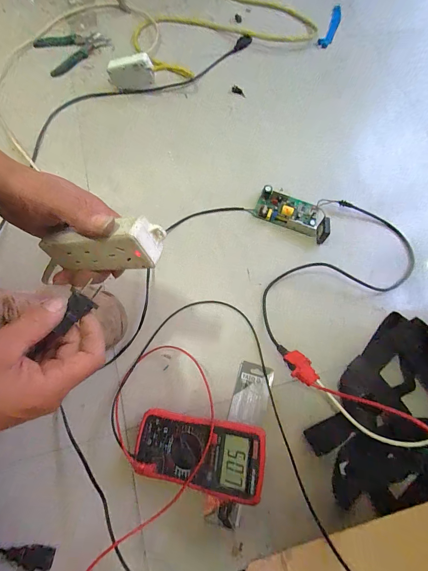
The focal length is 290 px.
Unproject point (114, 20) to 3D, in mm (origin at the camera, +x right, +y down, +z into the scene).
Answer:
(-254, -672, 726)

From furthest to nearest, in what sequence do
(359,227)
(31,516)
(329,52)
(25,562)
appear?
(329,52) > (359,227) > (31,516) > (25,562)

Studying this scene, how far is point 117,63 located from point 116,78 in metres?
0.035

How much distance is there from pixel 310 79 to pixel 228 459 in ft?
3.023

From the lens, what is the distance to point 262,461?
38.1cm

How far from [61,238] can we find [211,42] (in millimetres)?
789

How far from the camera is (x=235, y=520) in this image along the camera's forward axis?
1.370 ft

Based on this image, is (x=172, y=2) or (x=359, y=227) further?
(x=172, y=2)

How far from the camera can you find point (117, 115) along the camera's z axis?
0.696 metres

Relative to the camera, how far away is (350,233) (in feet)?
1.940

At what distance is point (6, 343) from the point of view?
0.210 meters

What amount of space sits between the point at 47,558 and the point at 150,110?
33.44 inches

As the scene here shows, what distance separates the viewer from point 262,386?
479 mm

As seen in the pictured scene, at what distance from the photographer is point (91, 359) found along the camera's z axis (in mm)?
241

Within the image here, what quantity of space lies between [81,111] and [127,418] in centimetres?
69.7

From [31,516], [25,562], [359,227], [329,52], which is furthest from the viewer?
[329,52]

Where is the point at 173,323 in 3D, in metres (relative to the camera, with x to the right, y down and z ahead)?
(-0.073, 0.068, 0.512)

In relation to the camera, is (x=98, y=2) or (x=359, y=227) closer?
(x=359, y=227)

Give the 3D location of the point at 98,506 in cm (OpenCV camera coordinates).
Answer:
(-18.0, 34.6, 44.8)

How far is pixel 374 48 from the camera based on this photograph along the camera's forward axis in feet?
2.562

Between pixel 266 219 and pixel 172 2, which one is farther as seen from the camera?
pixel 172 2

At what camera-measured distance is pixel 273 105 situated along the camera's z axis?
2.615 ft

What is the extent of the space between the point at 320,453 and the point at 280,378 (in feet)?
0.397
